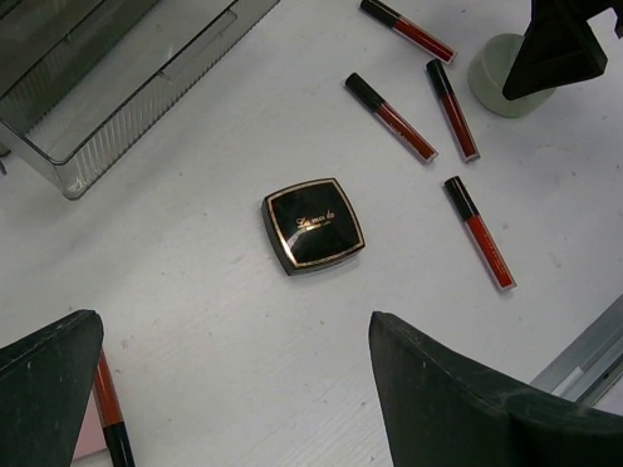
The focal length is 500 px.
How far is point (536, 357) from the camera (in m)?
0.391
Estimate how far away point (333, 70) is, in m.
0.445
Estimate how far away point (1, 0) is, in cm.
27.8
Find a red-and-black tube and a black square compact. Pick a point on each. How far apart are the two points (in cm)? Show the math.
Red-and-black tube: at (442, 89), depth ≈ 44.6 cm
Black square compact: at (308, 217), depth ≈ 37.4 cm
Offset in the image plane ≈ 18.1 cm
Depth offset = 44.6 - 37.4 = 7.2 cm
Total distance = √(offset in the image plane² + depth offset²) = √(18.1² + 7.2²) = 19.5 cm
